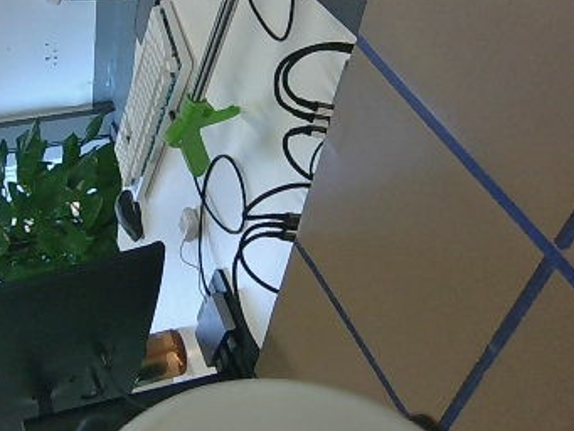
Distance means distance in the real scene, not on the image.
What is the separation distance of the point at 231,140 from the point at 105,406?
42.2 centimetres

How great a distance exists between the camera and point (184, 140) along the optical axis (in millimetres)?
983

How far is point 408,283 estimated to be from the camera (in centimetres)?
64.0

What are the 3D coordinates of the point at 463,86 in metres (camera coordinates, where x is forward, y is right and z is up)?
(0.535, 0.118, 0.087)

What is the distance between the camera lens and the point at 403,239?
2.083ft

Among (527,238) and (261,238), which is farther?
(261,238)

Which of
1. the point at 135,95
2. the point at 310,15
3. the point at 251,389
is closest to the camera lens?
the point at 251,389

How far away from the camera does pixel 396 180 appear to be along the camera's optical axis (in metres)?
0.62

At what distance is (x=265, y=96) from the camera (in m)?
0.95

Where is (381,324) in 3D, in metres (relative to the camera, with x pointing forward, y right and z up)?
(0.690, 0.080, -0.093)

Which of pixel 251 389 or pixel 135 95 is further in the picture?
pixel 135 95

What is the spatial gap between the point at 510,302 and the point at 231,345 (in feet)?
2.19

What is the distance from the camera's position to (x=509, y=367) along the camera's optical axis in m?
0.56

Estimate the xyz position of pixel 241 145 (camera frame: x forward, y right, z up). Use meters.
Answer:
(1.038, -0.061, 0.093)

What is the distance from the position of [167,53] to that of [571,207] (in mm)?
787

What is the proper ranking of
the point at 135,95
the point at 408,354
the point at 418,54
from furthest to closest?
the point at 135,95, the point at 408,354, the point at 418,54

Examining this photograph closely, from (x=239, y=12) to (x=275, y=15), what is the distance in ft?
0.32

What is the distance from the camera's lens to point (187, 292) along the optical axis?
133.6 centimetres

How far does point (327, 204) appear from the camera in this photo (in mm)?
727

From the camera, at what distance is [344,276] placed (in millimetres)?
730

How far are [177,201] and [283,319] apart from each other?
0.49m

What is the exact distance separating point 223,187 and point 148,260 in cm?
19.2

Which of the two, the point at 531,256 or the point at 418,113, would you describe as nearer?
the point at 531,256
